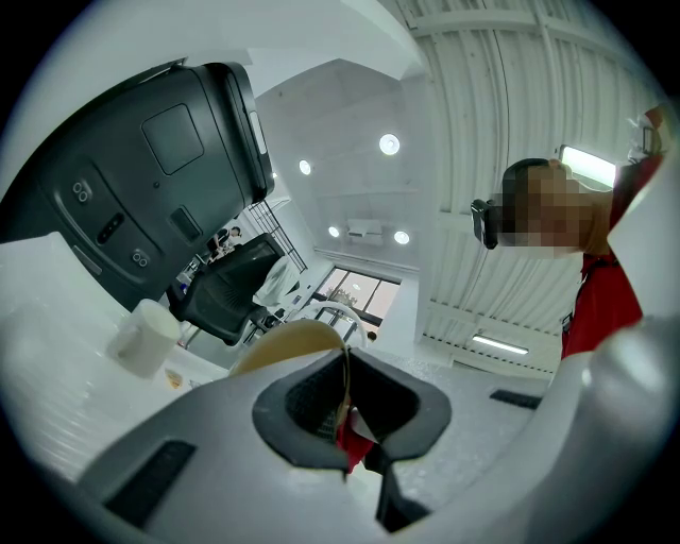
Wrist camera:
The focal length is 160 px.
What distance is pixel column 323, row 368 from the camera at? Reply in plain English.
Somewhere near 7.7 cm.
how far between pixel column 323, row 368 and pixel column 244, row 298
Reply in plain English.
99.5 cm or so.
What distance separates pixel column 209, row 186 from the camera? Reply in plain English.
Looks like 36.5 cm.
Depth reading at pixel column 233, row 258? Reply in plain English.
Roughly 69.9 cm.
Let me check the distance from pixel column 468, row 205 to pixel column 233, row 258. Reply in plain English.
I get 236.0 cm.
